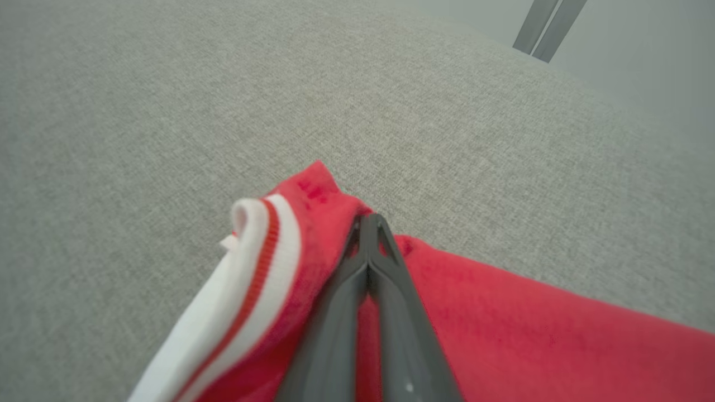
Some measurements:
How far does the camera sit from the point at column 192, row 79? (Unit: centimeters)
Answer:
16.5 cm
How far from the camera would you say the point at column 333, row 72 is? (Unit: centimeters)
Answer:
17.6 cm
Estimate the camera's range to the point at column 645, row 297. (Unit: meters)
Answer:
0.103 m
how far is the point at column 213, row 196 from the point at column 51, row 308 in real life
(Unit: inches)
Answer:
2.6 in
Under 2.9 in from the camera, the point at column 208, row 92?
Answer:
no
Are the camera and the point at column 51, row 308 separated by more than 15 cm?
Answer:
no
